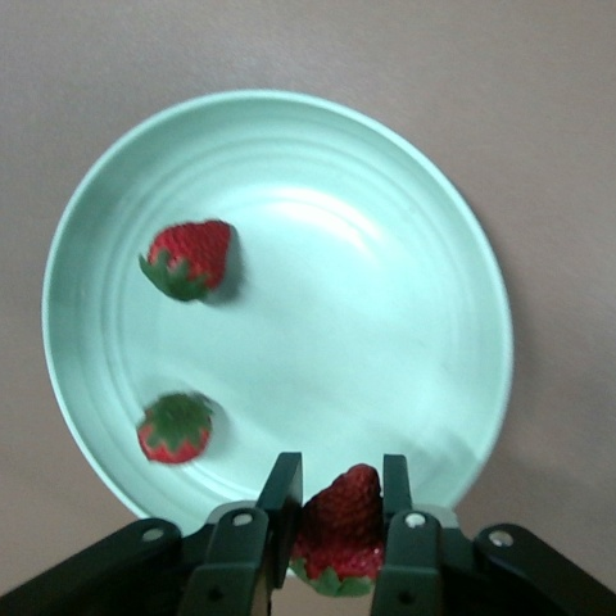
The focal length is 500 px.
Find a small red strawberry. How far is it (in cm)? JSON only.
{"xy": [176, 426], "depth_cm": 21.3}
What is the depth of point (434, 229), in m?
0.193
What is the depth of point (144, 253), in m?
0.222
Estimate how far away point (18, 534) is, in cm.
27.1
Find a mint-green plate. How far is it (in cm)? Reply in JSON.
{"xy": [352, 345], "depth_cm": 21.5}
